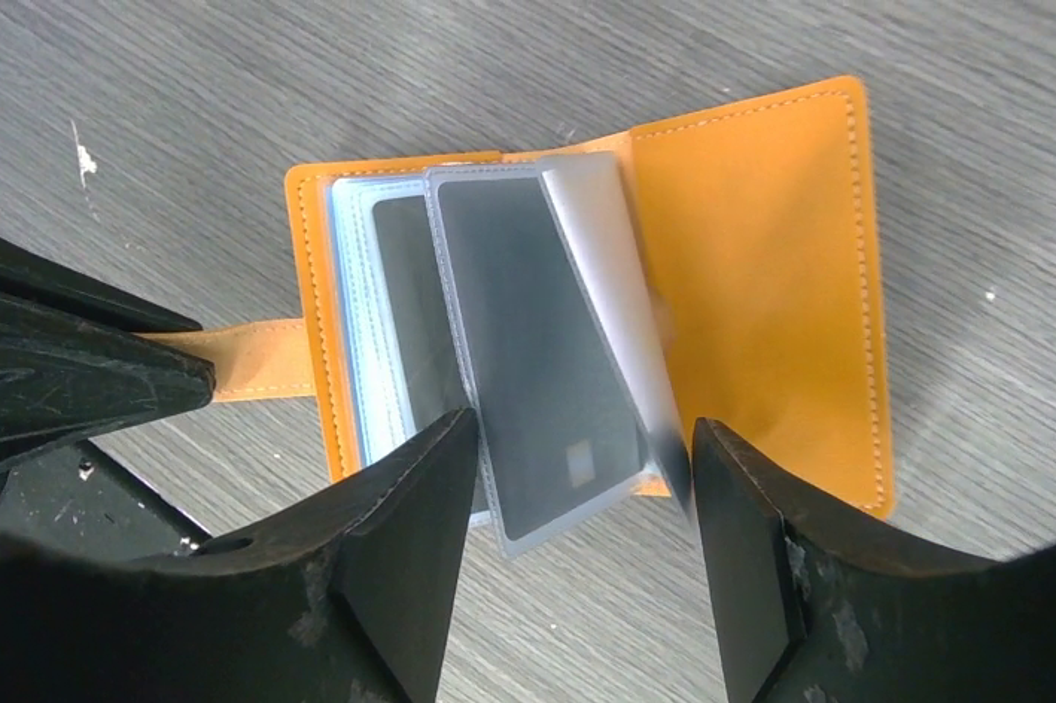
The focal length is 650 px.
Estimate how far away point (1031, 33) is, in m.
0.154
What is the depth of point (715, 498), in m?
0.119
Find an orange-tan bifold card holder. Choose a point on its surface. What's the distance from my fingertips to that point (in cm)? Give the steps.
Where the fingertips would meet: at (578, 433), depth: about 14.9 cm
Orange-tan bifold card holder: at (617, 286), depth: about 14.4 cm
Ahead = object depth - fingertip depth = 14.4 - 14.9 = -0.5 cm
Right of the fingertips: about 0.9 cm
Down from the fingertips: about -3.3 cm
Straight-line distance = sqrt(ahead^2 + right^2 + down^2) = sqrt((-0.5)^2 + 0.9^2 + (-3.3)^2) = 3.5 cm
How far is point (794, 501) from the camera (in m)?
0.093
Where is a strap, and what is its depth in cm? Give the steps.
Pixel: (256, 350)
Edge pixels: (223, 328), (231, 401)
Size in pixels = sqrt((231 - 223)^2 + (401 - 328)^2) = 73 px
True size: about 1.9 cm
Depth = focal length * true size / size in pixels = 650 * 1.9 / 73 = 16.9 cm
